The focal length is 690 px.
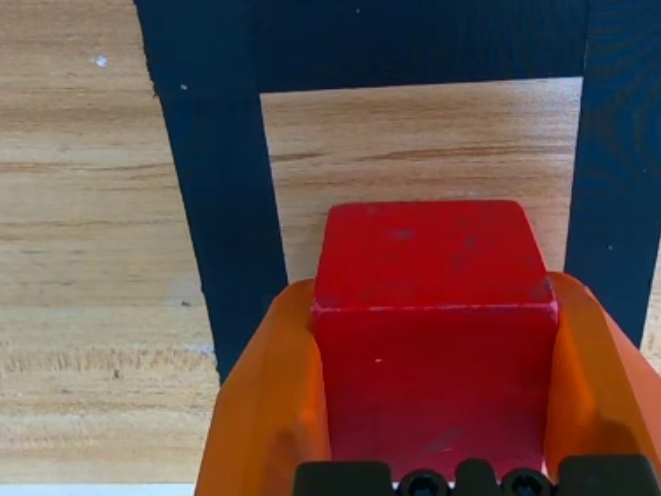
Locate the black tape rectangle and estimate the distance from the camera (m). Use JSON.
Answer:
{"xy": [418, 28], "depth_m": 0.127}

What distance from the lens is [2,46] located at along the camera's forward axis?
13.8cm

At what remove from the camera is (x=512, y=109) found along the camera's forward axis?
13.3 cm

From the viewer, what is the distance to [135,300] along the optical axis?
165mm

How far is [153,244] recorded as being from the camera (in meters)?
0.16

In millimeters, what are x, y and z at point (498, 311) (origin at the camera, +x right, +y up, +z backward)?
(27, -10, -107)

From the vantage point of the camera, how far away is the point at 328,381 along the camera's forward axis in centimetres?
11.7

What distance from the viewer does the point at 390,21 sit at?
0.13 meters

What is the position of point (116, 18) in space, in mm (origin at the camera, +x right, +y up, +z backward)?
(-40, 43, -132)

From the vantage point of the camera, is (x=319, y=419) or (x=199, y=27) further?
(x=199, y=27)

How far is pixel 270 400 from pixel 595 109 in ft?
0.27

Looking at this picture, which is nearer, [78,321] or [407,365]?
[407,365]

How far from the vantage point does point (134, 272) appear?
0.527 ft

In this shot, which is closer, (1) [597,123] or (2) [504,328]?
(2) [504,328]

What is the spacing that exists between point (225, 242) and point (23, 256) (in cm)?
4.7

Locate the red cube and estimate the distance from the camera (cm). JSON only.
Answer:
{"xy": [432, 318], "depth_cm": 10.9}

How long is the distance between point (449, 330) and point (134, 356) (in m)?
0.09

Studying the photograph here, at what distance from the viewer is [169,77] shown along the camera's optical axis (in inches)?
5.40

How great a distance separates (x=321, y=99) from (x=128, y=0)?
0.04m
